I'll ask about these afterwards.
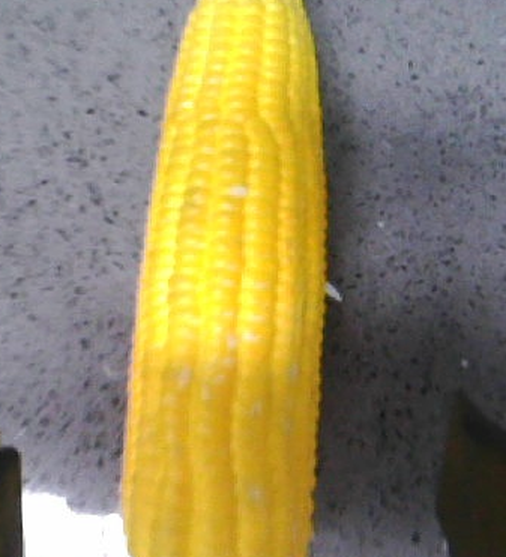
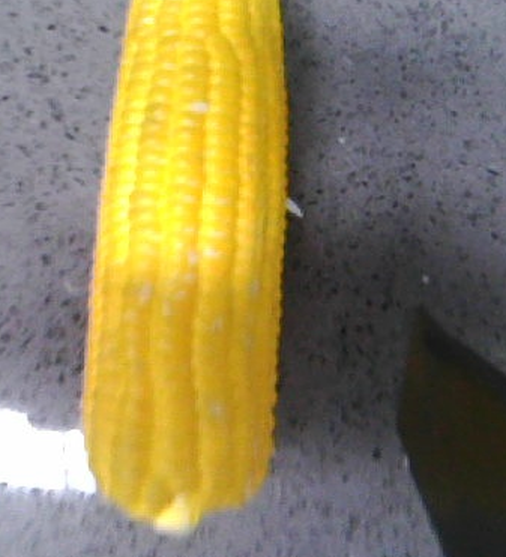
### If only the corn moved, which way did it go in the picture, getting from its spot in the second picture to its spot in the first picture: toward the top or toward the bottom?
Toward the bottom

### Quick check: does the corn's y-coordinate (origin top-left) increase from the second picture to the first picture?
Yes

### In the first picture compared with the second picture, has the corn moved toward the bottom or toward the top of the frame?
Toward the bottom

